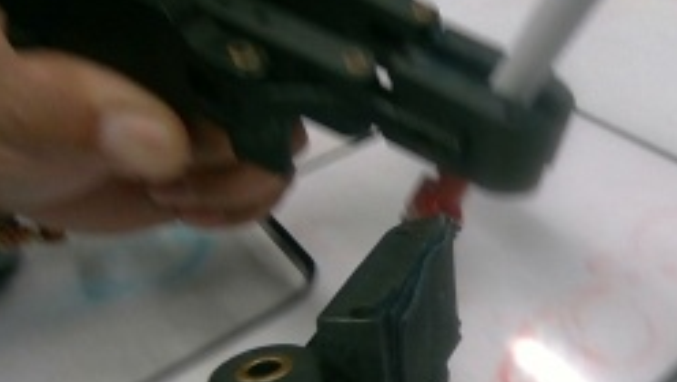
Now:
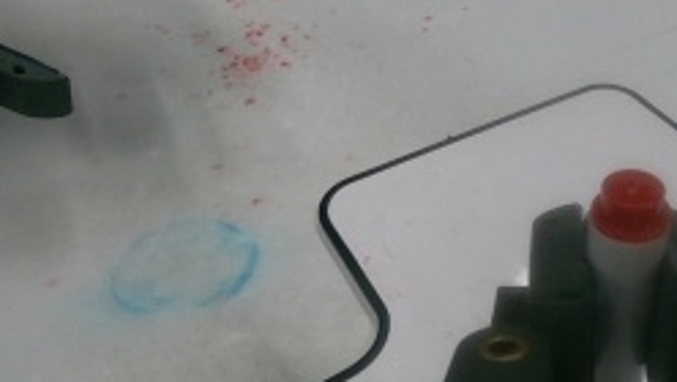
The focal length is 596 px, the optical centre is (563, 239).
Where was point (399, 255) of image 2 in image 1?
[324, 223]
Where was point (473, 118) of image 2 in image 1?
hidden
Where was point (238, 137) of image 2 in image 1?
hidden
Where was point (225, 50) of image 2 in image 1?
hidden
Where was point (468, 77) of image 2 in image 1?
hidden
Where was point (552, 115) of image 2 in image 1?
hidden
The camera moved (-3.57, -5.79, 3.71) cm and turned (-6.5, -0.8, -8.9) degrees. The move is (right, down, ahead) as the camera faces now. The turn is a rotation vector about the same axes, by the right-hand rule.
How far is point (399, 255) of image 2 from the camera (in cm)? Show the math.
Same point in image 1: (324, 223)
Lens distortion: small
Corrected for the turn = (324, 223) rotated by (6.5, 0.8, 8.9) degrees = (341, 119)
Parallax in y = 119 − 255 = -136 px
Pixels from centre = 119 − 239 = -120 px
Depth = (focal length × move down − pixels from centre × move ahead) ÷ parallax = (596 × (-5.79) − (-120) × 3.71) ÷ (-136) = (-3450.84 − (-445.2)) ÷ (-136) = -3005.64 ÷ (-136) = 22.1 cm
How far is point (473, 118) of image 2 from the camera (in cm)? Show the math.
Same point in image 1: hidden, so can't triangulate
Depth by eye ≈ 28.0 cm
